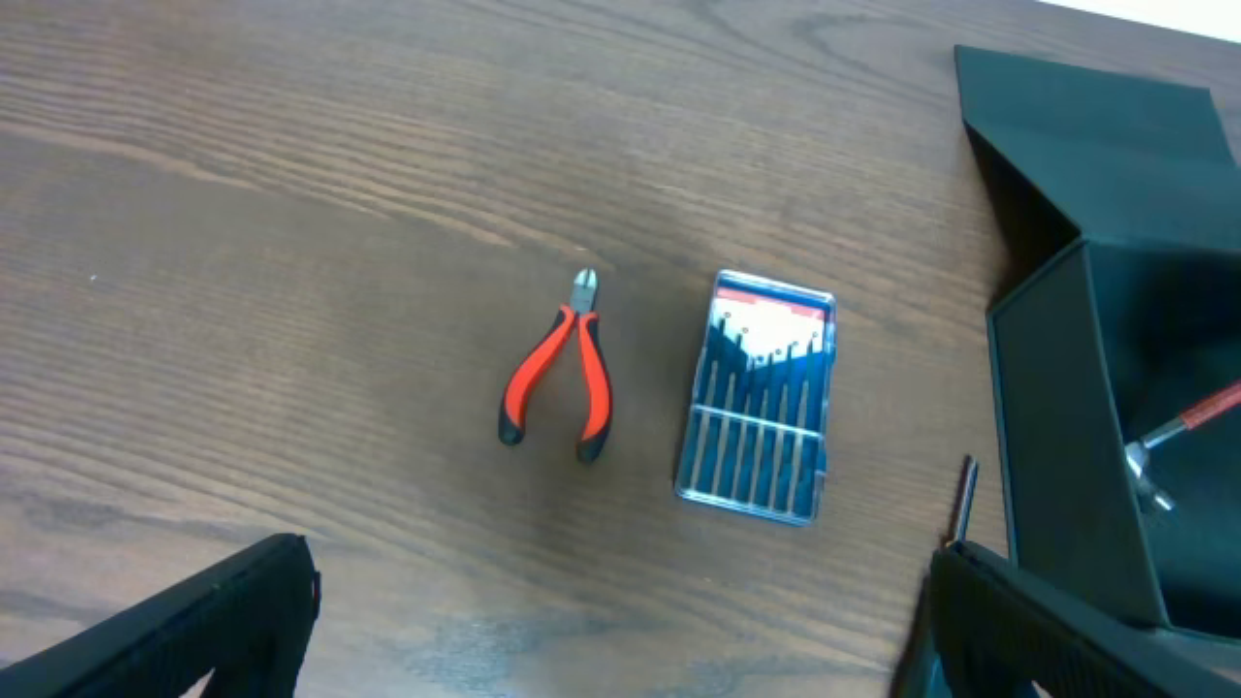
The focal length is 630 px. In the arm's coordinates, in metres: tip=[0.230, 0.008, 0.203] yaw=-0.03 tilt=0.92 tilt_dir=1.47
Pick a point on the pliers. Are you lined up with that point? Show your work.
Pliers: at (574, 313)
Going straight down, the gripper lands at: (578, 630)
Gap right in the picture: about -0.009 m
Gap up in the picture: about 0.160 m
Picture right, in the arm's axes = (cos(yaw), sin(yaw)) = (cos(-0.03), sin(-0.03)) = (1.000, -0.030)
Picture up, in the arm's axes = (-sin(yaw), cos(yaw)) = (0.030, 1.000)
Move = gap right * picture right + gap up * picture up = -0.009 * (1.000, -0.030) + 0.160 * (0.030, 1.000) = (-0.004, 0.160) m
New position = tip + move = (0.230, 0.008) + (-0.004, 0.160) = (0.226, 0.168) m
Length of the move = sqrt((-0.004)^2 + 0.160^2) = 0.160 m
Lined up (within 0.02 m)? 0.160 >= 0.02, so no
